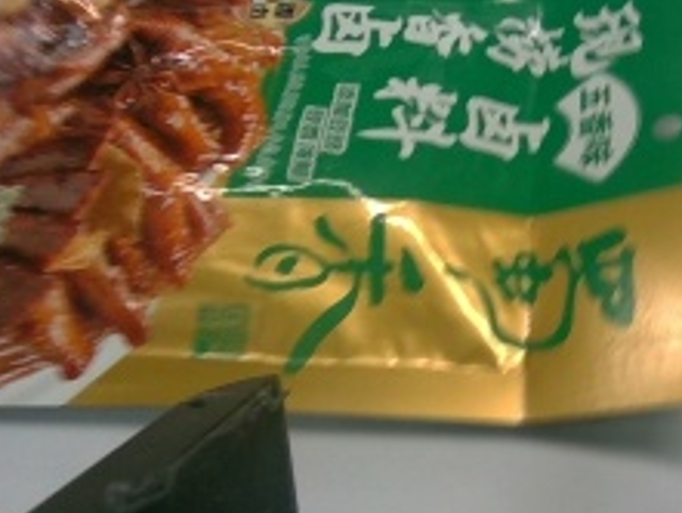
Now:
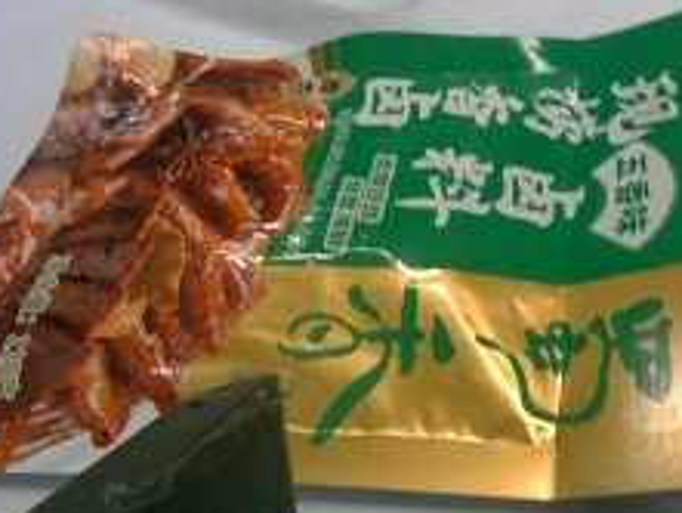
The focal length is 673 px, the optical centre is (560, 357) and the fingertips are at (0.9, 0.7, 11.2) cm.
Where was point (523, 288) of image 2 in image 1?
[489, 220]
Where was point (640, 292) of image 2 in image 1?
[604, 222]
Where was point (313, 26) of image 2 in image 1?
out of view
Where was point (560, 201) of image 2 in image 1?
[525, 133]
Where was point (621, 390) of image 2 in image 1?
[587, 318]
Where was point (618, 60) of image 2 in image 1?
out of view
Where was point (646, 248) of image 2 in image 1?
[610, 180]
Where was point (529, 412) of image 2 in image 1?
[497, 340]
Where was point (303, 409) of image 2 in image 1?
[275, 337]
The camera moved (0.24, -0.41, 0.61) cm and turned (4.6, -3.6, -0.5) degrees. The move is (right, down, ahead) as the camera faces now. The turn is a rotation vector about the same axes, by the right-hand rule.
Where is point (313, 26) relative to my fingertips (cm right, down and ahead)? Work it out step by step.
In image 1: out of view, so can't triangulate
Depth by eye ≈ 27.6 cm
Right of the camera = (x - centre x) * depth / focal length = (313 - 560) * 27.6 / 673 = -10.1 cm
Down from the camera = (y - centre y) * depth / focal length = (26 - 357) * 27.6 / 673 = -13.6 cm
Offset = (right, down, depth) - fingertips = (-10.1, -13.6, 27.6) - (0.9, 0.7, 11.2) = (-11.0, -14.3, 16.4) cm
Between the fingers? no
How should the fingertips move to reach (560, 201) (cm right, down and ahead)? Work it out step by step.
In image 1: (525, 133)
Lens distortion: small
Corrected for the turn = (525, 133) rotated by (-4.6, 3.6, 0.5) degrees = (569, 192)
Parallax in x = 569 - 560 = 9 px, too small to triangulate
Depth by eye ≈ 19.6 cm
Right of the camera = (x - centre x) * depth / focal length = (560 - 560) * 19.6 / 673 = 0.0 cm
Down from the camera = (y - centre y) * depth / focal length = (201 - 357) * 19.6 / 673 = -4.5 cm
Offset = (right, down, depth) - fingertips = (0.0, -4.5, 19.6) - (0.9, 0.7, 11.2) = (-0.9, -5.2, 8.4) cm
Between the fingers? no
